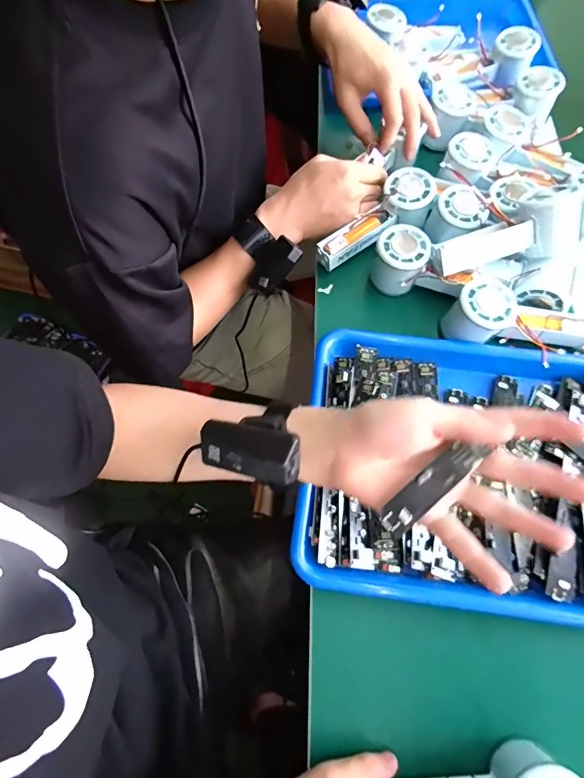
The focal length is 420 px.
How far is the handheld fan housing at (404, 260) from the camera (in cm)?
47.4
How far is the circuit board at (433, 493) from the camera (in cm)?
27.7
